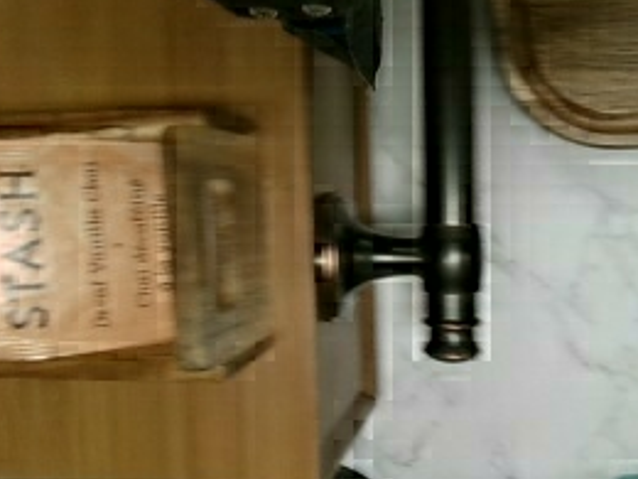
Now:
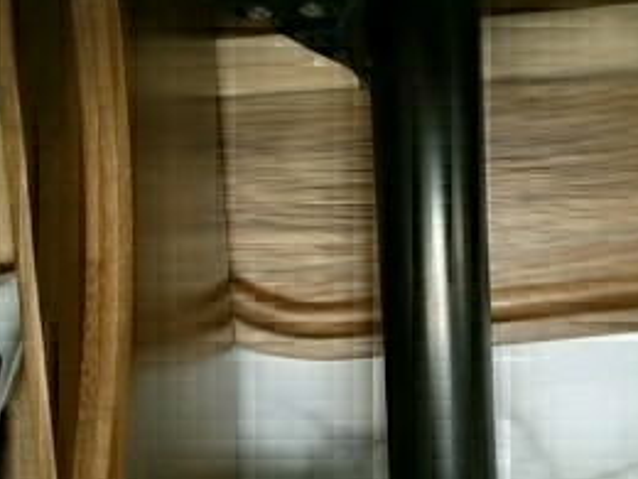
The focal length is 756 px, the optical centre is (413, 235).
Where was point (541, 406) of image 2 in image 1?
out of view
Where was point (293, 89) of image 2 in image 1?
out of view
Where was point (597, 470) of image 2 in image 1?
out of view
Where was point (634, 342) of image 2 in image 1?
out of view
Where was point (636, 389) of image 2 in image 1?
out of view
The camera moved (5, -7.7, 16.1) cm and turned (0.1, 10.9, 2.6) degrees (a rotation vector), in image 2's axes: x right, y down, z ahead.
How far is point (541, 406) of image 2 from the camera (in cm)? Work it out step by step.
In image 1: out of view, so can't triangulate
Depth by eye ≈ 23.0 cm
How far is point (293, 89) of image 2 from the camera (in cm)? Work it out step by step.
In image 1: out of view, so can't triangulate
Depth by eye ≈ 20.0 cm
